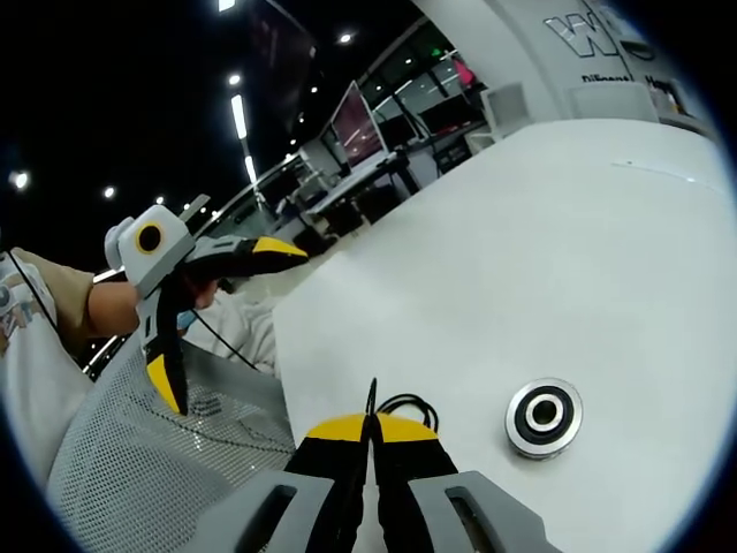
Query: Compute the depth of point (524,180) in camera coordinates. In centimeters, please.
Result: 31.9 centimeters
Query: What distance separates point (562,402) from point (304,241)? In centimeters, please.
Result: 365.6 centimeters
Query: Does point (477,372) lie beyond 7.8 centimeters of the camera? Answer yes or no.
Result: yes
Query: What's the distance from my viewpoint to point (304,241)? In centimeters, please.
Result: 347.7 centimeters
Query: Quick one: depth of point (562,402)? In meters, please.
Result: 0.081 meters
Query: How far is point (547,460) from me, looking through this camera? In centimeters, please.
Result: 7.6 centimeters
